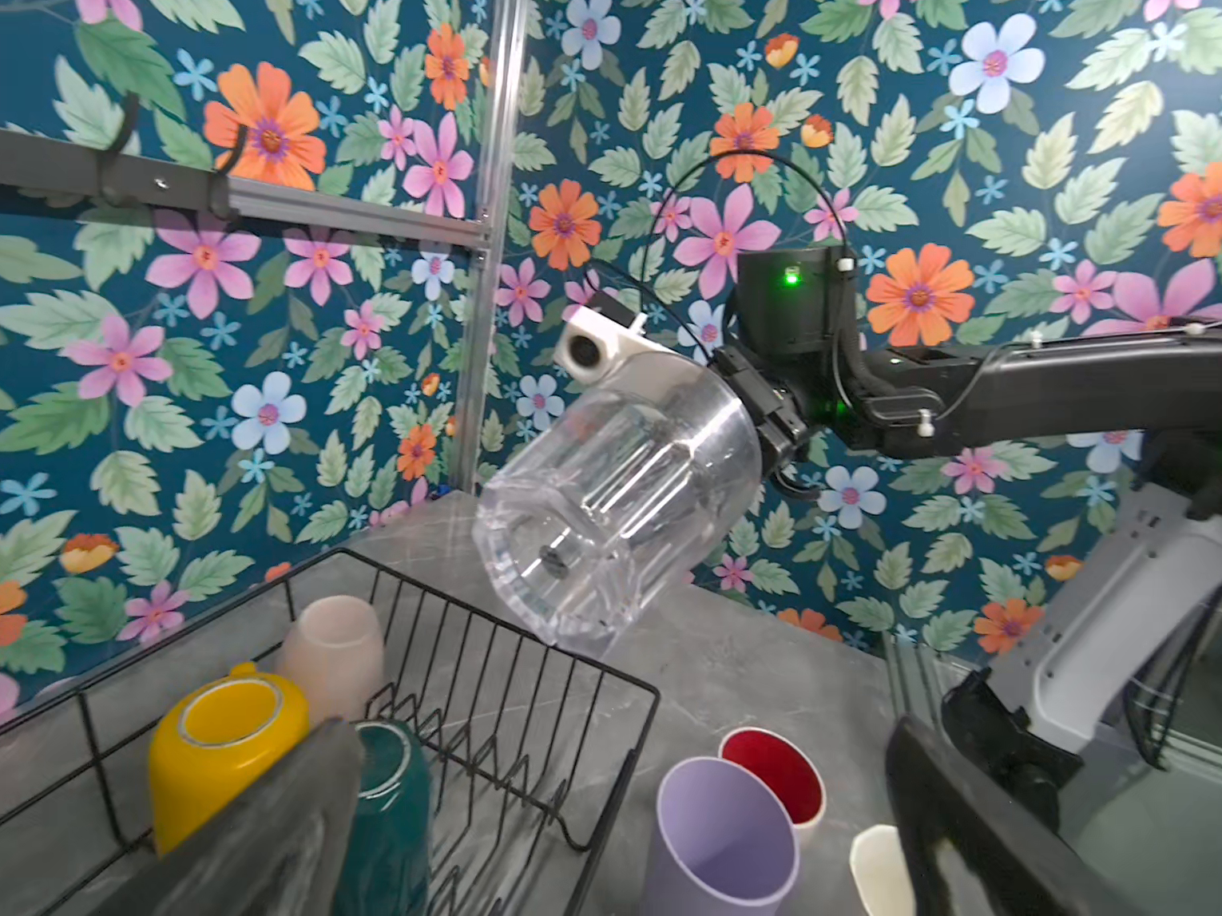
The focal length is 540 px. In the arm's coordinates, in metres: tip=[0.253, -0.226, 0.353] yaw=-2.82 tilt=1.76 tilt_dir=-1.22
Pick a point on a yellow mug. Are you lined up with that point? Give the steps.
Yellow mug: pixel (221, 738)
Where the gripper would land if lowered straight down: below the image
Offset right in the image: about -0.199 m
Offset up in the image: about 0.180 m
Image right, in the arm's axes = (cos(yaw), sin(yaw)) = (cos(-2.82), sin(-2.82)) = (-0.949, -0.316)
Image up, in the arm's axes = (-sin(yaw), cos(yaw)) = (0.316, -0.949)
Move = offset right * image right + offset up * image up = -0.199 * (-0.949, -0.316) + 0.180 * (0.316, -0.949) = (0.246, -0.108) m
Goal = tip + move = (0.253, -0.226) + (0.246, -0.108) = (0.499, -0.334) m
Length of the move = sqrt(0.246^2 + (-0.108)^2) = 0.269 m
Lined up (within 0.02 m)? 0.269 >= 0.02, so no
